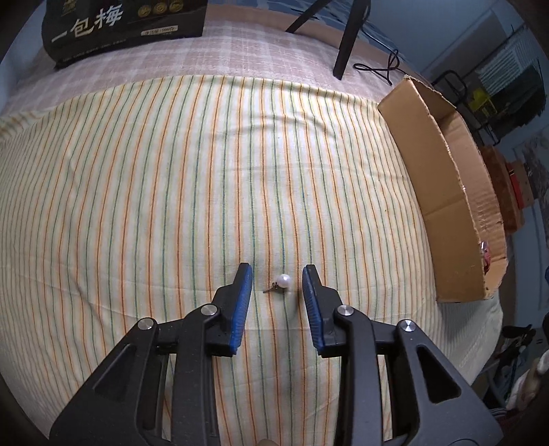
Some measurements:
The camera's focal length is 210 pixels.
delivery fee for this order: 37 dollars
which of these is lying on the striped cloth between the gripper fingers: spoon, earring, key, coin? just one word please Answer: earring
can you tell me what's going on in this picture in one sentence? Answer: a gripper with two blue-tipped fingers is poised around a small pearl earring on a striped cloth, with an open cardboard box off to the right.
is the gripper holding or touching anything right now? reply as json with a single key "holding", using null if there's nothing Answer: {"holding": null}
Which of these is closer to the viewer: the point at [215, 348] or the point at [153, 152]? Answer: the point at [215, 348]
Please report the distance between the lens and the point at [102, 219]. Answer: 0.10 metres
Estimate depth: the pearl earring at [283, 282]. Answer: 0.13 metres
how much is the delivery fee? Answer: the delivery fee is 37 dollars.
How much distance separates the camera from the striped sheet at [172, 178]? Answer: 0.12 metres
